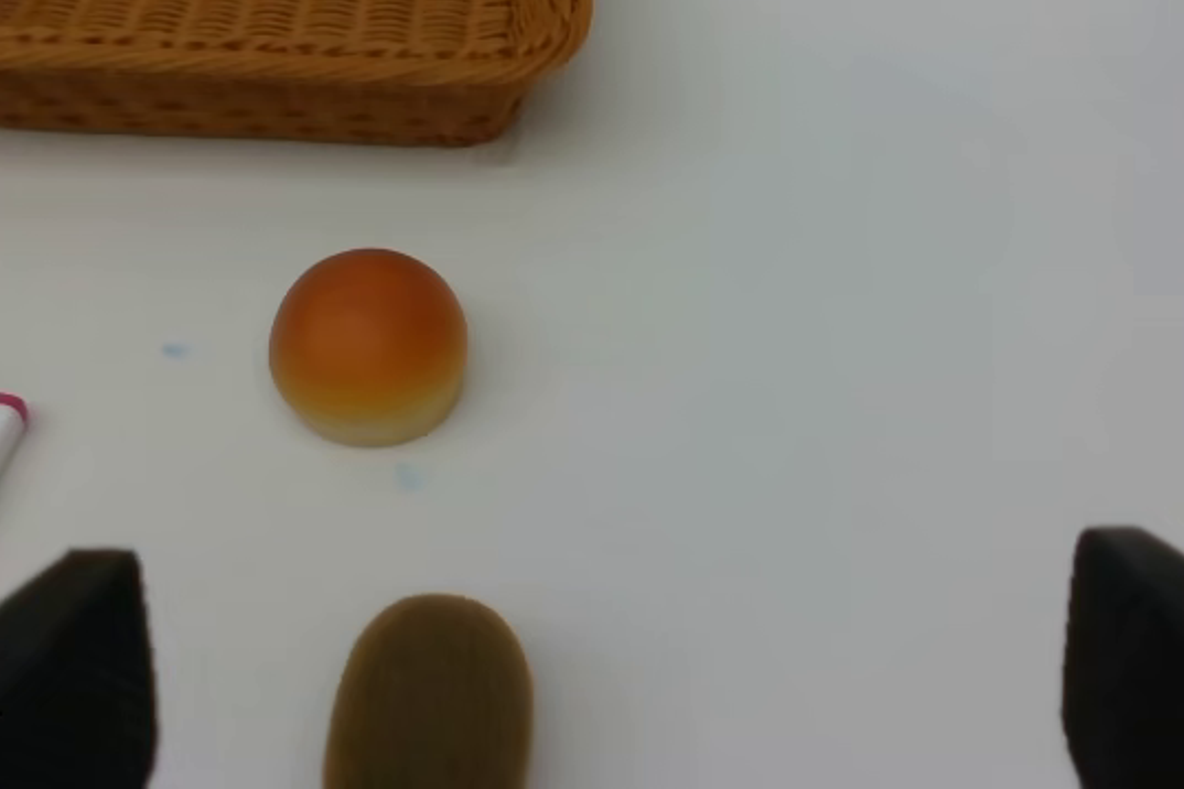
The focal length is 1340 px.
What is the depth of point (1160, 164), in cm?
56.0
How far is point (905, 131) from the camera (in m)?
0.568
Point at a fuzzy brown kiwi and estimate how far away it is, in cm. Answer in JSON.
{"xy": [433, 706], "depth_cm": 34.6}
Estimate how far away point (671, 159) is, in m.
0.551
